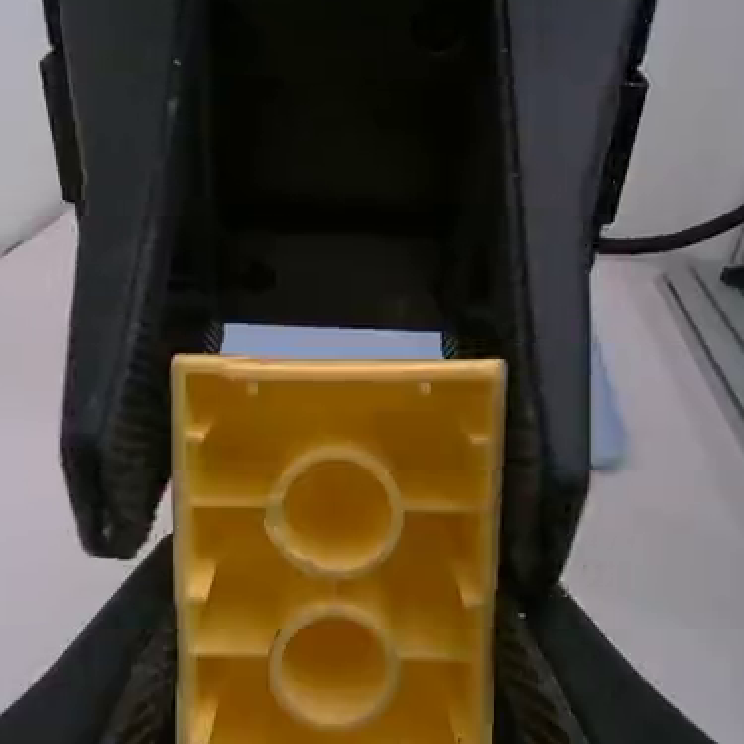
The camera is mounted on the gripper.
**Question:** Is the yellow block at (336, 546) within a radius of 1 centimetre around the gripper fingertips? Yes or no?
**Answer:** No

